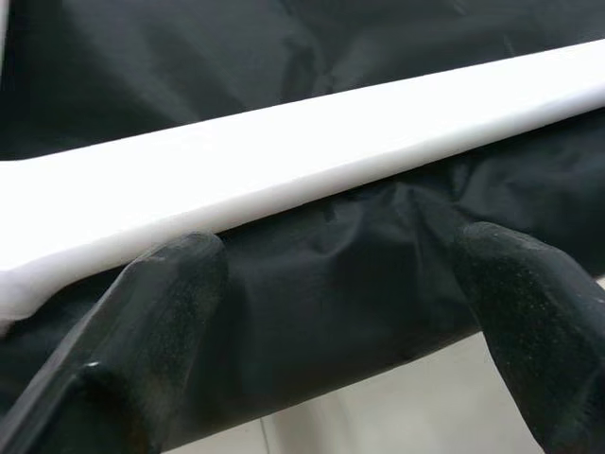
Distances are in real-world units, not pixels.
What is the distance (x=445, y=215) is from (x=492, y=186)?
25mm

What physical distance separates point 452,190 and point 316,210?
5.5cm

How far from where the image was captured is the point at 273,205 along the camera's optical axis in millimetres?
122

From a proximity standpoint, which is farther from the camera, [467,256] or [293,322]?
[293,322]

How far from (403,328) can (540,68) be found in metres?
0.12

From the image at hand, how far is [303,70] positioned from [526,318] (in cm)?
12.7

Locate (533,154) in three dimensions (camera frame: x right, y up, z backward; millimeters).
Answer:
(95, 29, -158)

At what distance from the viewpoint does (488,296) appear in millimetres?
83

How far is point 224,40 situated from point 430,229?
11.2cm

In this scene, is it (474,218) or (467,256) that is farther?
(474,218)

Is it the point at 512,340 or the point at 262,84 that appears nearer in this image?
the point at 512,340

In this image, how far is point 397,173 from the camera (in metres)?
0.15

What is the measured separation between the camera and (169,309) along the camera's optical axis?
0.07 metres

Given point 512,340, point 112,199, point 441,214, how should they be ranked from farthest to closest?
1. point 441,214
2. point 112,199
3. point 512,340

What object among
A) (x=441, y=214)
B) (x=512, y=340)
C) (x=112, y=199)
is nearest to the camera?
(x=512, y=340)

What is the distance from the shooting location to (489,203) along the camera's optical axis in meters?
0.15

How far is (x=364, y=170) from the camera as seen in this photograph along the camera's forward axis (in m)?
0.13

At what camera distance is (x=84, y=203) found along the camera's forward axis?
0.10 metres

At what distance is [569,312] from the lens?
6.2cm

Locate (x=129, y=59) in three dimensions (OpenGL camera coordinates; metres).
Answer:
(-0.067, 0.063, -0.144)

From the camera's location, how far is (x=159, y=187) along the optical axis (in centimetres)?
11.0

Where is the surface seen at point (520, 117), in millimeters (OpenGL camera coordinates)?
(85, 42, -150)

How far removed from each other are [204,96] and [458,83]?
3.87 inches
